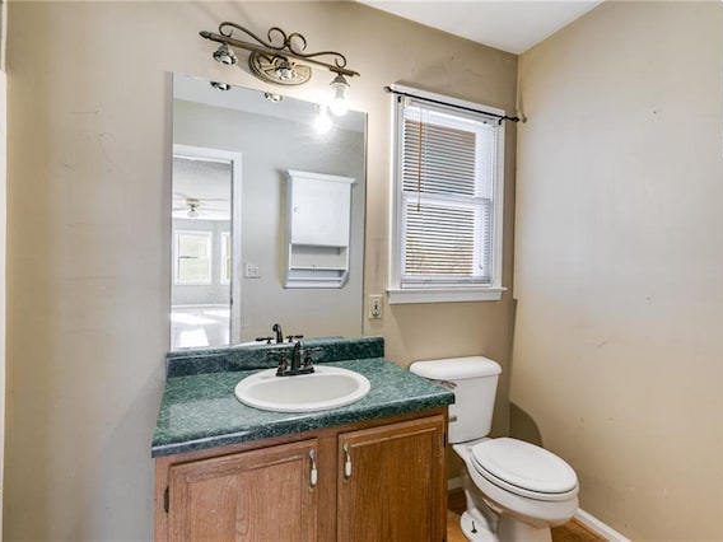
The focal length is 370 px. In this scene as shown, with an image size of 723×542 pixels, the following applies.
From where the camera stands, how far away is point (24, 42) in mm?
1267

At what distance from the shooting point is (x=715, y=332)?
1372 millimetres

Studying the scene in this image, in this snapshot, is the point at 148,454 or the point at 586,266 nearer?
the point at 148,454

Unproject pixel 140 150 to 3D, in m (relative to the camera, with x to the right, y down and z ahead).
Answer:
(-0.85, -0.46, 1.42)

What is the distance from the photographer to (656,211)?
1.54 meters

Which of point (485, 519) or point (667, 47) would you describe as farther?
point (485, 519)

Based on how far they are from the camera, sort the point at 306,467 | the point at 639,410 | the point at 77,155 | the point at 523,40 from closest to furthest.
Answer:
the point at 306,467, the point at 77,155, the point at 639,410, the point at 523,40

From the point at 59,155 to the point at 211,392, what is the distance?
3.28 feet

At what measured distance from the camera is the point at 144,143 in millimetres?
1427

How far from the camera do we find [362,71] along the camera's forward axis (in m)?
1.79

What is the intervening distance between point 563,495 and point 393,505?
0.66 meters

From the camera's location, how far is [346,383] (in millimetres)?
1502

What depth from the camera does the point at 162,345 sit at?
146 cm

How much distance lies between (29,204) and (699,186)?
243cm

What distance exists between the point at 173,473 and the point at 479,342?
1.65 metres

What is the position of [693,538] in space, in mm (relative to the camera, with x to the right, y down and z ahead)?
(1281, 1035, 1439)

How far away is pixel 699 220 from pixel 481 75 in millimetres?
1285

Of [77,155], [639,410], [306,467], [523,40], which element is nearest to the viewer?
[306,467]

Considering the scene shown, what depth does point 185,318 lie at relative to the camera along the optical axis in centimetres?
150

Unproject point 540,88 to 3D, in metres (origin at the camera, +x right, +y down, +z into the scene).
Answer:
(0.99, -1.01, 2.05)

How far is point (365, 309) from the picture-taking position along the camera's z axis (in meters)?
1.83

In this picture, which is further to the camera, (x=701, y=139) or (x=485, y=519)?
(x=485, y=519)

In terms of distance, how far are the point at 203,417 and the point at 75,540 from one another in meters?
0.82
